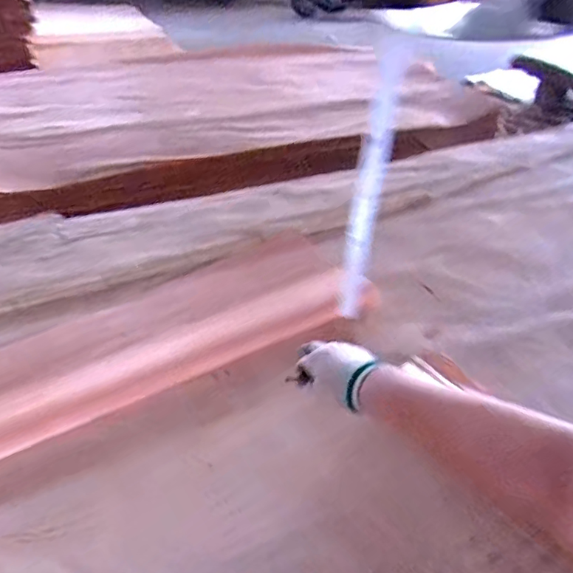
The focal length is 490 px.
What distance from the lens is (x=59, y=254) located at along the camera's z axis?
98.4 centimetres

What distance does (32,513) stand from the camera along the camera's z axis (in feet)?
1.904

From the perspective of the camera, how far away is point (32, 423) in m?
0.702

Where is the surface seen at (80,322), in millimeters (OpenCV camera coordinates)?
(-362, 63, 859)

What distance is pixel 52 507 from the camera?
0.589 m

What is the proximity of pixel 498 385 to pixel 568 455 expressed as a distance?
44.7 cm

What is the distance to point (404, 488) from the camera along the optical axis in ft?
2.057

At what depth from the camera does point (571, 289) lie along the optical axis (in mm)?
1205

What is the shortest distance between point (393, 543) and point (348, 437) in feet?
0.449

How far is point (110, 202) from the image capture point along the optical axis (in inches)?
65.20

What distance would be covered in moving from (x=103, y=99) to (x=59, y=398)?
81.25 inches

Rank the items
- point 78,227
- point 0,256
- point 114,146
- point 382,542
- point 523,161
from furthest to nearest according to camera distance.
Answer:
point 523,161
point 114,146
point 78,227
point 0,256
point 382,542

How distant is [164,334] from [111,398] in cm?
15.1

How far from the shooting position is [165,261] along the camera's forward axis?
0.973m

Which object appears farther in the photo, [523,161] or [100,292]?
[523,161]

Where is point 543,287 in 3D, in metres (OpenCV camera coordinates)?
(0.615, 0.003, 1.166)

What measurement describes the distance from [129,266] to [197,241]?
15.3 centimetres

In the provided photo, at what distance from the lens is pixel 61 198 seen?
5.355 ft

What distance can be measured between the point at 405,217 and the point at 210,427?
92.0 cm

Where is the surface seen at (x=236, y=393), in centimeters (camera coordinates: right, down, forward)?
(-7.5, 16.1, 73.5)

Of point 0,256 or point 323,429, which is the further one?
point 0,256

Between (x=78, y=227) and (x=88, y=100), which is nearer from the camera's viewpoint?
(x=78, y=227)

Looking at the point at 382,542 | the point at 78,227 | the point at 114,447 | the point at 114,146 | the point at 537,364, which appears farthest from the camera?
the point at 114,146
